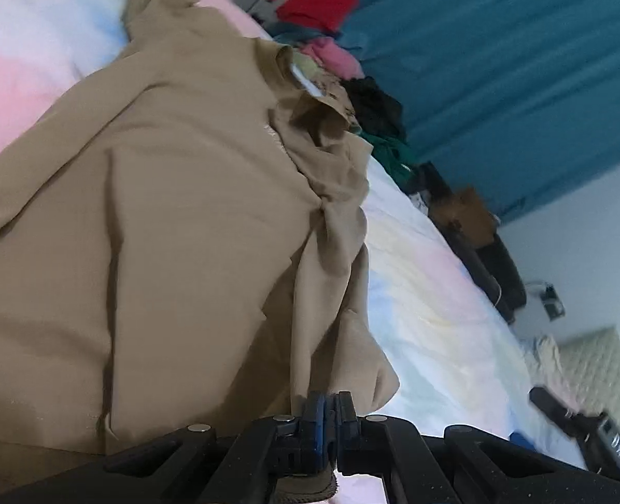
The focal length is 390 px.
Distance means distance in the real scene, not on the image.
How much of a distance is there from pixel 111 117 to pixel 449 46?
1715mm

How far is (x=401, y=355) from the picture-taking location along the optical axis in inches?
18.65

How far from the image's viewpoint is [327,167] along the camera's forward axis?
0.492 metres

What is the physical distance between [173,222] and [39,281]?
0.353 feet

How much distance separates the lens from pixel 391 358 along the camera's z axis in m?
0.442

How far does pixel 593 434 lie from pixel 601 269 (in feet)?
5.908

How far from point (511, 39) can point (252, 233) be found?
5.865 feet

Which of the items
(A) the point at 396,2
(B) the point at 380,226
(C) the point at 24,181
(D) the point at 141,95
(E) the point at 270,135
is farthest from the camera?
(A) the point at 396,2

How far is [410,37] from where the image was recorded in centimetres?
148.0

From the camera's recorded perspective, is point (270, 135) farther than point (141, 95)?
Yes

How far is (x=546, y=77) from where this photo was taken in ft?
5.002

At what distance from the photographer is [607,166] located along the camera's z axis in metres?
1.785

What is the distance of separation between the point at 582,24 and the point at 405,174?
4.244ft

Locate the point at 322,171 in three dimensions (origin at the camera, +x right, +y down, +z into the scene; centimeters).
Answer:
(1.5, -10.2, 48.4)

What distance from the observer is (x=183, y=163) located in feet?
0.942

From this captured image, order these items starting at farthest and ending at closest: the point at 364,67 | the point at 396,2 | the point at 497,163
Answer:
1. the point at 497,163
2. the point at 364,67
3. the point at 396,2

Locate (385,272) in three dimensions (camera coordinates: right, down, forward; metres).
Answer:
(0.110, 0.029, 0.561)

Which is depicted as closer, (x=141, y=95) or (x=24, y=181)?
(x=24, y=181)

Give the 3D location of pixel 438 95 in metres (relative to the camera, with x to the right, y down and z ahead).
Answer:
(0.598, -0.771, 1.679)

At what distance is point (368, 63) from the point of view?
5.224 feet

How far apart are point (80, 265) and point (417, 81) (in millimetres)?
1785

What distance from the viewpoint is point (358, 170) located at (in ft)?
1.921

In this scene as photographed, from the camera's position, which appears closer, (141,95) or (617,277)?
(141,95)
